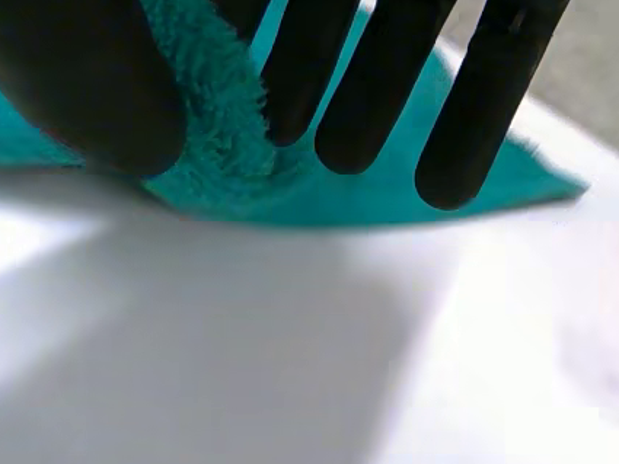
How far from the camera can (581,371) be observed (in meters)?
0.200

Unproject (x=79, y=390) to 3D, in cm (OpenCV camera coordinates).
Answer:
(-4.4, 3.0, 10.8)

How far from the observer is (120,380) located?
114 millimetres

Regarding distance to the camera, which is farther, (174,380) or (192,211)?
(192,211)

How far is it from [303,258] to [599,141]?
1.512 feet

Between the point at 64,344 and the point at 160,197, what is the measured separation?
5.3 cm

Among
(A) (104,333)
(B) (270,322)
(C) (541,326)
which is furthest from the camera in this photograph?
(C) (541,326)

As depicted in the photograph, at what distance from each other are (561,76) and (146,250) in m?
0.500

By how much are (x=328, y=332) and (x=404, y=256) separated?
2.20 inches

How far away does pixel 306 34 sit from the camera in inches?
5.14

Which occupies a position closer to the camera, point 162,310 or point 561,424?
point 162,310

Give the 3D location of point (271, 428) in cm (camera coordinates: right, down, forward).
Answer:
(-0.8, 4.1, 12.4)

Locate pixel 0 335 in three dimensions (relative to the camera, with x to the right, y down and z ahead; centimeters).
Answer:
(-6.0, 2.0, 10.8)

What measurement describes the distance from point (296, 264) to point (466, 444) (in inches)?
2.53

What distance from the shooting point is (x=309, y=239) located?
181mm

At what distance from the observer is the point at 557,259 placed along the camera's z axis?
0.853 feet

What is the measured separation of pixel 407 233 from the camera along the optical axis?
213 millimetres

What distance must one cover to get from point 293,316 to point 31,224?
0.227 ft

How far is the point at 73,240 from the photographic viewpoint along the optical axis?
13.5 cm

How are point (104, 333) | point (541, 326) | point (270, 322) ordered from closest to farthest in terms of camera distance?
1. point (104, 333)
2. point (270, 322)
3. point (541, 326)

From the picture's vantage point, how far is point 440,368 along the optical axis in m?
0.166

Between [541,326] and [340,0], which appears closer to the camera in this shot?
[340,0]

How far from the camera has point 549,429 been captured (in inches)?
6.70
